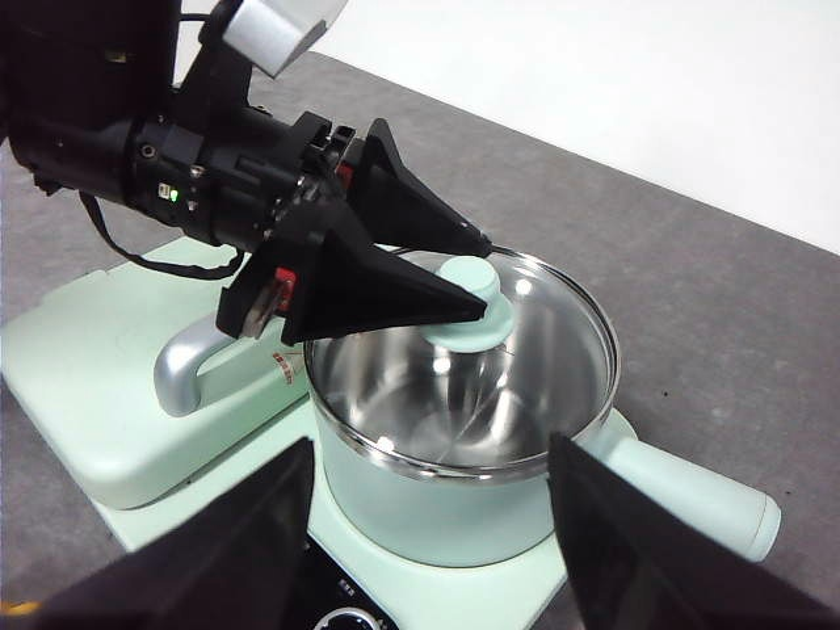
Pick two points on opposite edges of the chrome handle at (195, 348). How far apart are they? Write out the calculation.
Actual size ≈ 5.6 cm
Edges: (163, 408), (213, 316)
Size in pixels = √((213 − 163)² + (408 − 316)²) = 105 px
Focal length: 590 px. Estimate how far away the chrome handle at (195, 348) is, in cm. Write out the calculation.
Distance = focal length × actual size / size in pixels = 590 × 5.6 / 105 = 31.5 cm
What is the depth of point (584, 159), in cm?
75.0
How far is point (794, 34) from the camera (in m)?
0.551
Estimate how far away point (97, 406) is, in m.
0.330
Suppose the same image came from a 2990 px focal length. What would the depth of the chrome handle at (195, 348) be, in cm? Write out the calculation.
Distance = focal length × actual size / size in pixels = 2990 × 5.6 / 105 = 159.5 cm
